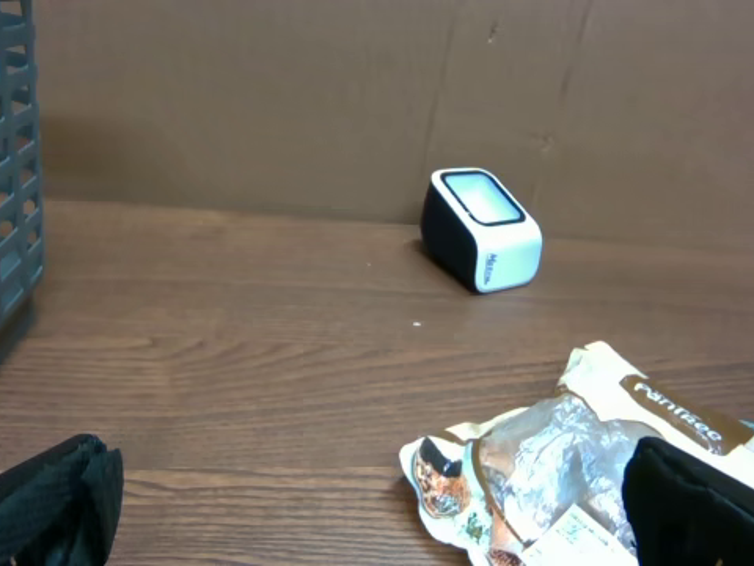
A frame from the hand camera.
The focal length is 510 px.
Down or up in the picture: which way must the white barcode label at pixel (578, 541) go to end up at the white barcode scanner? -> Up
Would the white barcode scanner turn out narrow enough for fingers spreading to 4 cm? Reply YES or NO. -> NO
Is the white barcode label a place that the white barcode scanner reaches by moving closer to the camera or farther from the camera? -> Closer
